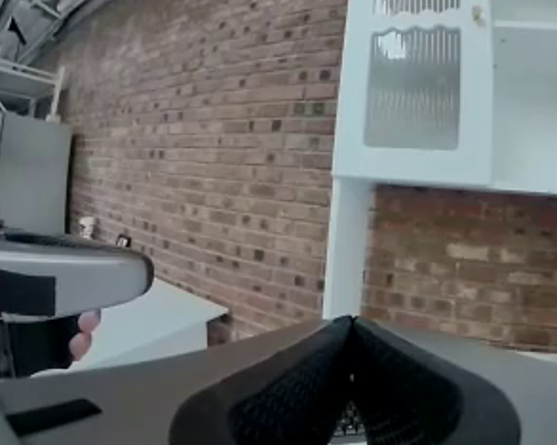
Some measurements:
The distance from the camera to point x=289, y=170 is ninety-nine centimetres.
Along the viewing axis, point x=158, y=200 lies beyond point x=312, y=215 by forty-five centimetres.
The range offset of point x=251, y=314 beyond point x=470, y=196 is forty-six centimetres.
